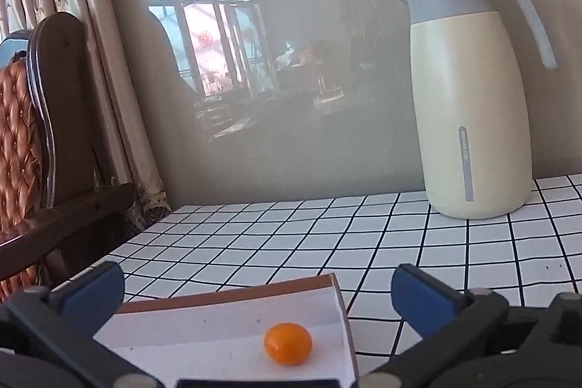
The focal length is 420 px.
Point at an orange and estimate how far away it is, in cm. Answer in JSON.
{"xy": [285, 344], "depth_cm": 26.1}
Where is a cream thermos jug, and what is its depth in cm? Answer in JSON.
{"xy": [471, 110], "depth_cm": 37.6}
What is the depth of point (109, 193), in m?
0.673
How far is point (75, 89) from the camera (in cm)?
68.2
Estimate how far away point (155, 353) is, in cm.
31.1
